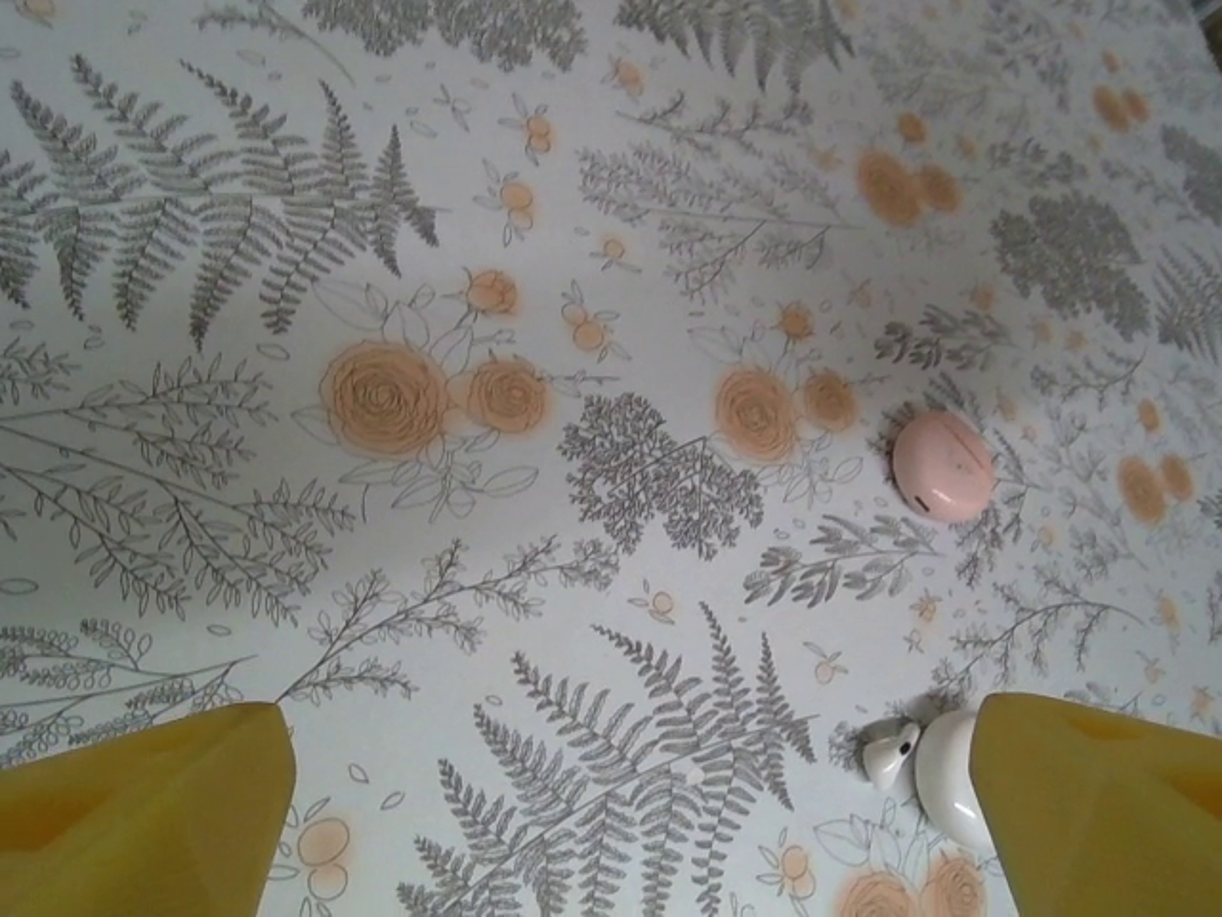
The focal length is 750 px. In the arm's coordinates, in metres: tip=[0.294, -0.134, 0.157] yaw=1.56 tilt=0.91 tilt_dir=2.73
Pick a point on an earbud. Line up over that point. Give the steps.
Earbud: pixel (888, 751)
Where the gripper would land: (411, 738)
Offset right in the picture ≈ 0.171 m
Offset up in the picture ≈ -0.007 m
Picture right, in the arm's axes = (cos(yaw), sin(yaw)) = (cos(1.56), sin(1.56)) = (0.011, 1.000)
Picture up, in the arm's axes = (-sin(yaw), cos(yaw)) = (-1.000, 0.011)
Move = offset right * picture right + offset up * picture up = 0.171 * (0.011, 1.000) + (-0.007) * (-1.000, 0.011) = (0.009, 0.171) m
Target = tip + move = (0.294, -0.134) + (0.009, 0.171) = (0.303, 0.037) m
Length of the move = sqrt(0.009^2 + 0.171^2) = 0.171 m
Lined up before the move (within 0.02 m)? 0.171 >= 0.02, so no
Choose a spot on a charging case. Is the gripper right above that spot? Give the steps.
Charging case: pixel (946, 469)
Where the gripper would land: (411, 738)
Offset right in the picture ≈ 0.212 m
Offset up in the picture ≈ 0.105 m
Picture right, in the arm's axes = (cos(yaw), sin(yaw)) = (cos(1.56), sin(1.56)) = (0.011, 1.000)
Picture up, in the arm's axes = (-sin(yaw), cos(yaw)) = (-1.000, 0.011)
Move = offset right * picture right + offset up * picture up = 0.212 * (0.011, 1.000) + 0.105 * (-1.000, 0.011) = (-0.103, 0.213) m
Target = tip + move = (0.294, -0.134) + (-0.103, 0.213) = (0.191, 0.079) m
Length of the move = sqrt((-0.103)^2 + 0.213^2) = 0.237 m
Lined up (within 0.02 m)? 0.237 >= 0.02, so no
